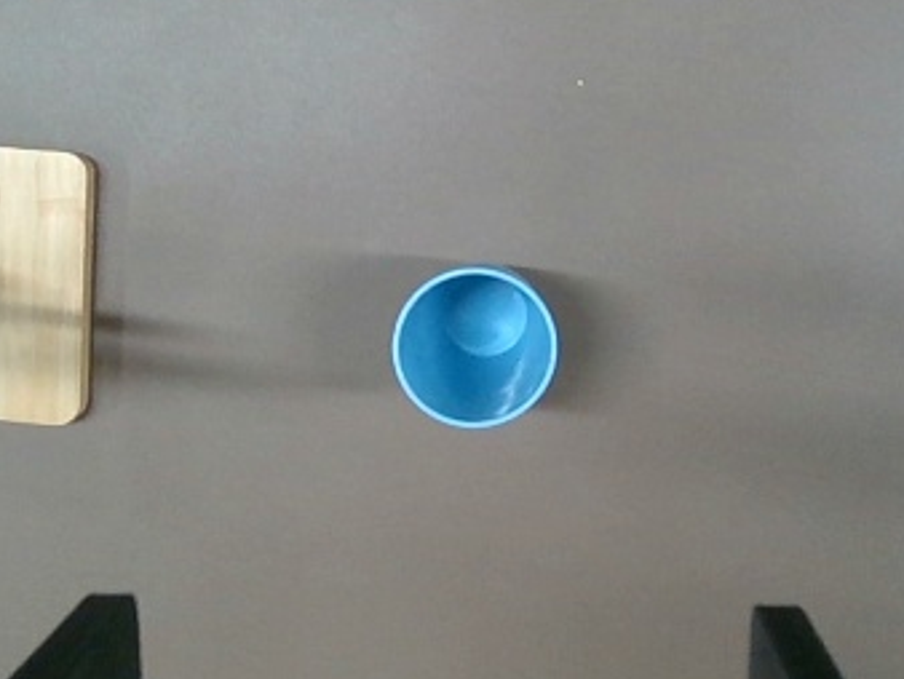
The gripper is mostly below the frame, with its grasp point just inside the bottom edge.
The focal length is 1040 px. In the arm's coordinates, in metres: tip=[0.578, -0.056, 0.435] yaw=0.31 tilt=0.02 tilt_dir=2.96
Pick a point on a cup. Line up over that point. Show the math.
Cup: at (477, 332)
Going straight down, the gripper lands at: (509, 320)
Gap right in the picture ≈ -0.019 m
Gap up in the picture ≈ -0.007 m
Picture right, in the arm's axes = (cos(yaw), sin(yaw)) = (cos(0.31), sin(0.31)) = (0.952, 0.305)
Picture up, in the arm's axes = (-sin(yaw), cos(yaw)) = (-0.305, 0.952)
Move = gap right × picture right + gap up × picture up = -0.019 × (0.952, 0.305) + (-0.007) × (-0.305, 0.952) = (-0.016, -0.012) m
Goal = tip + move = (0.578, -0.056) + (-0.016, -0.012) = (0.562, -0.068) m
Length of the move = √((-0.016)² + (-0.012)²) = 0.02000 m
Lined up before the move (within 0.02 m)? 0.02000 ≥ 0.02, so no
